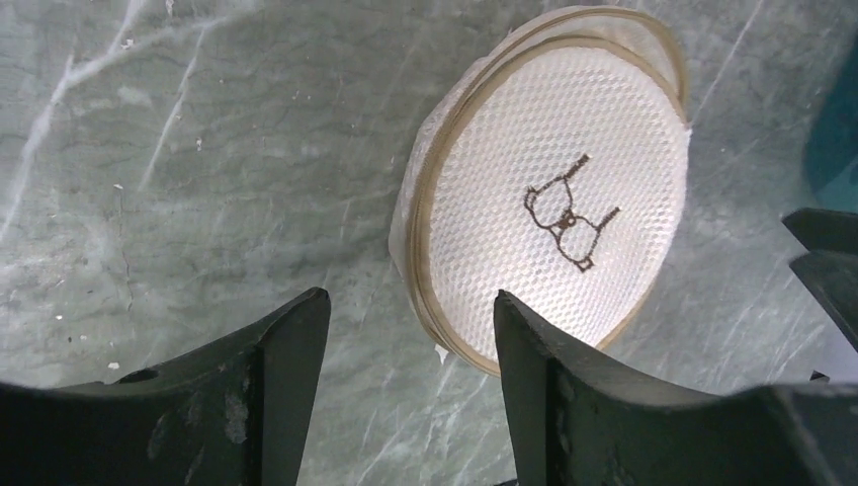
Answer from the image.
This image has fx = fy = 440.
[request] If you want to line up with the brown bra drawing located at (573, 230), is it a left or a right move?
(a) left (b) right
[reply] (b) right
[request] If the hand keeps moving straight where it points, how far until the fingertips are level with the brown bra drawing located at (573, 230)?
(a) 12.1 centimeters (b) 6.0 centimeters (c) 3.0 centimeters
[reply] (b) 6.0 centimeters
[request] What advance is still needed to bring the fingertips level with the laundry bag located at (540, 201)?
(a) 11.3 centimeters (b) 6.2 centimeters (c) 20.6 centimeters
[reply] (b) 6.2 centimeters
[request] teleop check: sideways distance from claw to the laundry bag located at (540, 201)?
(a) 5.7 centimeters left (b) 5.7 centimeters right
[reply] (b) 5.7 centimeters right
